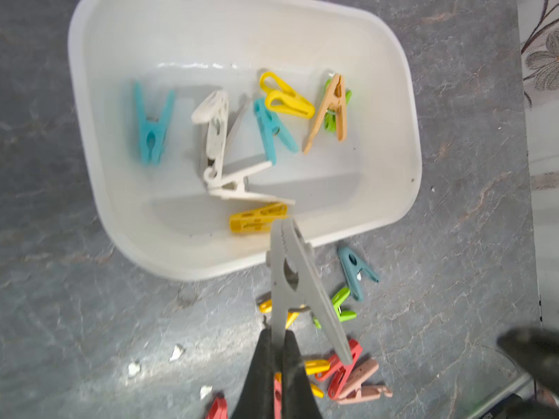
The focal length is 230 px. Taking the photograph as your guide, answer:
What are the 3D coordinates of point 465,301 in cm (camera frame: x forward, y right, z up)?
(34.8, 27.3, -12.6)

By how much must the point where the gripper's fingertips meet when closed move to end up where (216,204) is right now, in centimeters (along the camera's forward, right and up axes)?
(10.1, -5.1, 5.3)

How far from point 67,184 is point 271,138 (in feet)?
0.51

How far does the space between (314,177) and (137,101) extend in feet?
0.53

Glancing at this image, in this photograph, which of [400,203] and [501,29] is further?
[501,29]

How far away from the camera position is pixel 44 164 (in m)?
0.15

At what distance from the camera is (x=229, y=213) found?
0.660ft

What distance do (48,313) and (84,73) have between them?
14.6cm

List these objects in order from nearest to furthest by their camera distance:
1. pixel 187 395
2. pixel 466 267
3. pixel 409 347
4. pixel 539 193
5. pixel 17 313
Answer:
pixel 17 313, pixel 187 395, pixel 409 347, pixel 466 267, pixel 539 193

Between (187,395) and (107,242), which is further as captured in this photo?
(187,395)

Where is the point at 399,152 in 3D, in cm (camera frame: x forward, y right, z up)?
(22.2, 11.3, 5.1)

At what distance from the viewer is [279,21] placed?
0.17 meters

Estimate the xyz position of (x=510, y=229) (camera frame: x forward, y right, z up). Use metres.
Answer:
(0.405, 0.395, -0.032)

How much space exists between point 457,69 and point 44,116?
484mm

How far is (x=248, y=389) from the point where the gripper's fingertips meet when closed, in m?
0.03

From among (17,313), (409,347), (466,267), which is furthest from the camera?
(466,267)

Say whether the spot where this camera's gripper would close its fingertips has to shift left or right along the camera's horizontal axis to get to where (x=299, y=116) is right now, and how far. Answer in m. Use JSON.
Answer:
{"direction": "right", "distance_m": 0.021}

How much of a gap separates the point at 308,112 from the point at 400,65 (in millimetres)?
86

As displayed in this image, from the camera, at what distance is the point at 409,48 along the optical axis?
1.001ft

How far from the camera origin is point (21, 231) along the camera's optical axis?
0.15 m

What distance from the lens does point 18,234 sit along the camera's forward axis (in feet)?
0.49

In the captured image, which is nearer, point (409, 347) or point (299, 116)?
point (299, 116)

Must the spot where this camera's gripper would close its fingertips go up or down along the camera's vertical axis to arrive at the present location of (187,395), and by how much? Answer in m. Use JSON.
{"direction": "down", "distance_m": 0.092}

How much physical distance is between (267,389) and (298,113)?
0.20 metres

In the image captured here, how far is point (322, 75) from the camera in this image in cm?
23.8

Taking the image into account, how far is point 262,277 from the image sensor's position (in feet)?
0.71

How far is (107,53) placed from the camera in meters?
0.13
